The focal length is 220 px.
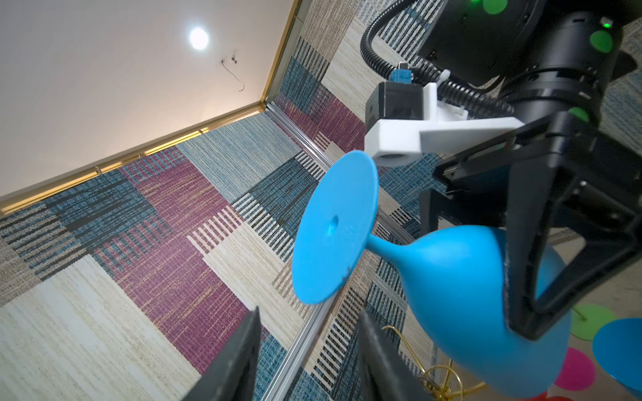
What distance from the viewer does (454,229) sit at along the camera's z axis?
5.31 inches

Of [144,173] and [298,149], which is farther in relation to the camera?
[298,149]

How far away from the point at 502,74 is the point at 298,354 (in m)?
0.534

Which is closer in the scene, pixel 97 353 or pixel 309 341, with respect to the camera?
pixel 97 353

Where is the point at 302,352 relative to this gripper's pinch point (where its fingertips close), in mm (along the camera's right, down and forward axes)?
(-17, 263, 383)

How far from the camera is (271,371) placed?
0.475 meters

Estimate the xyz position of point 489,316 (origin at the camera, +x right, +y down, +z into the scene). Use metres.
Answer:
(0.089, 0.057, 0.112)

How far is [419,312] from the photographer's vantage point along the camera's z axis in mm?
127

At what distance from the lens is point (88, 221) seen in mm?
444

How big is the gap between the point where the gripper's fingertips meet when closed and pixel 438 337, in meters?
0.080

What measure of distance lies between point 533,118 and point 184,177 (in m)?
0.650

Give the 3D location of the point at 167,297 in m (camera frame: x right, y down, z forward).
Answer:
(-0.284, 0.191, 0.446)

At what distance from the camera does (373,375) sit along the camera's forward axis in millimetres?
77

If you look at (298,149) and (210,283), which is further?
(298,149)

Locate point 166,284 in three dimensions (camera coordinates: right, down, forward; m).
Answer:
(-0.292, 0.169, 0.456)

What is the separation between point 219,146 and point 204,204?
0.671ft

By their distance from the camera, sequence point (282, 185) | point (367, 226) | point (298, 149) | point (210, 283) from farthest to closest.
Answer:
point (298, 149), point (282, 185), point (210, 283), point (367, 226)

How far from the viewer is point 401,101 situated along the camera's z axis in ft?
0.445

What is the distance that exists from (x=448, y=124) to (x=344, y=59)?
2.196 ft

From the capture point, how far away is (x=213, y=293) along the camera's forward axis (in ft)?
1.607

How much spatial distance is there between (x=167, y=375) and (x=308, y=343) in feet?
0.865

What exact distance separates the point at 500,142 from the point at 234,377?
17.4 cm

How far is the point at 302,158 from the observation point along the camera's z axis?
0.879m

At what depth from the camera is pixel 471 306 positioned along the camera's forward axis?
0.373 ft

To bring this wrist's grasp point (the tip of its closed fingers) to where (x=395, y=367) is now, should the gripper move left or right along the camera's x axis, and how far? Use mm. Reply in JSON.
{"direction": "right", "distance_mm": 24}

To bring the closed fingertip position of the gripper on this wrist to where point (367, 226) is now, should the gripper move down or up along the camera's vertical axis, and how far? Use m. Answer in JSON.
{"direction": "up", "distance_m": 0.038}

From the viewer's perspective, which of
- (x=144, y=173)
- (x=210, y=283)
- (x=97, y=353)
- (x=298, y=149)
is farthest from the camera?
(x=298, y=149)
